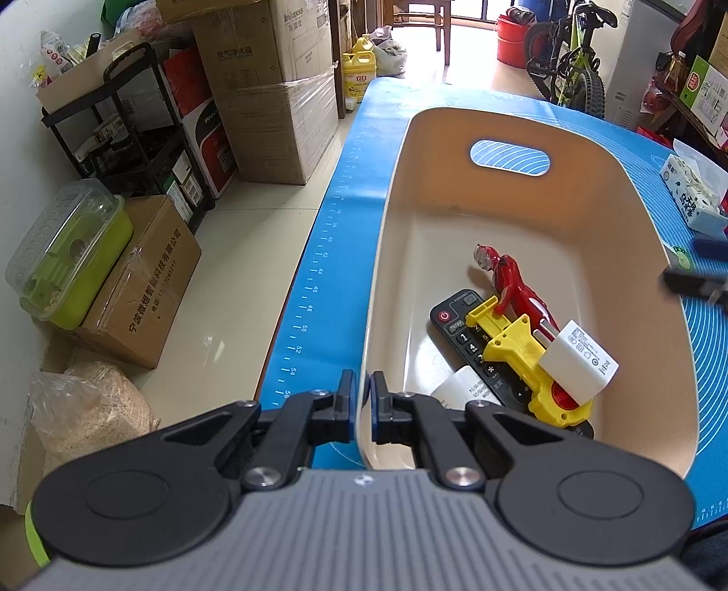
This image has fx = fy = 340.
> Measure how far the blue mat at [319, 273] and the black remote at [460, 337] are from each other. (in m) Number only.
0.140
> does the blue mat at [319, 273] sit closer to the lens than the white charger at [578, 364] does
No.
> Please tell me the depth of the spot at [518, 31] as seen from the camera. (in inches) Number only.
53.9
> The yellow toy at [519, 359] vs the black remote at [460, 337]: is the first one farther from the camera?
No.
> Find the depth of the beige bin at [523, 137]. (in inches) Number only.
10.3
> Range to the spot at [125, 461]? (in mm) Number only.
51
